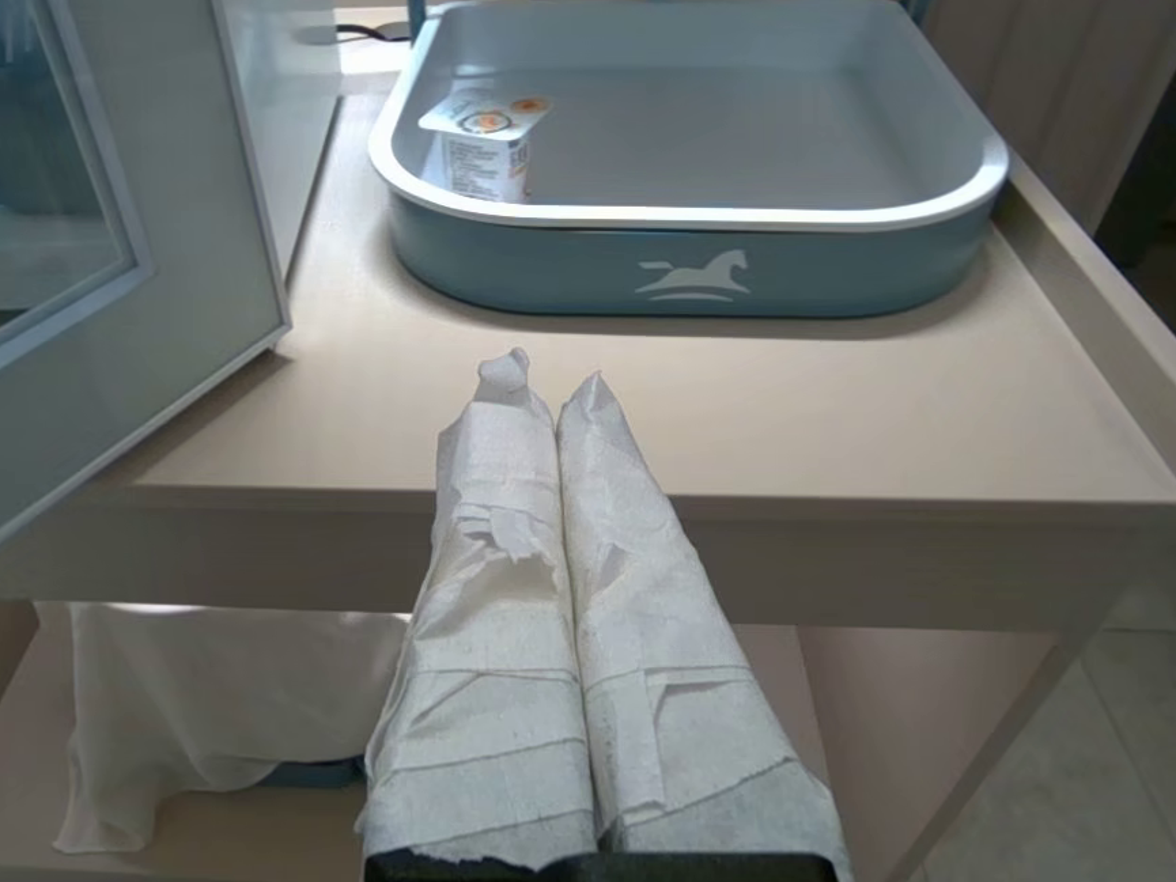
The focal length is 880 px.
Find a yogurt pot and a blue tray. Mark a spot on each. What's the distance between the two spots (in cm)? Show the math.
Yogurt pot: pixel (481, 144), depth ≈ 48.1 cm
Blue tray: pixel (691, 257), depth ≈ 44.0 cm
Difference across the image ≈ 12.7 cm
Depth difference = 48.1 − 44.0 = 4.1 cm
Straight-line distance = √(difference across the image² + depth difference²) = √(12.7² + 4.1²) = 13.3 cm
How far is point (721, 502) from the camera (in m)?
0.379
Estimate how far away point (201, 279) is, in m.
0.393
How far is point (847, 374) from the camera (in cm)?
42.9
